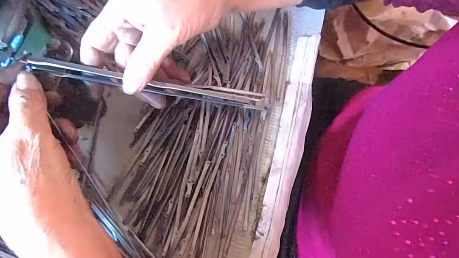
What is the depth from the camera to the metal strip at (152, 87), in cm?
23.5
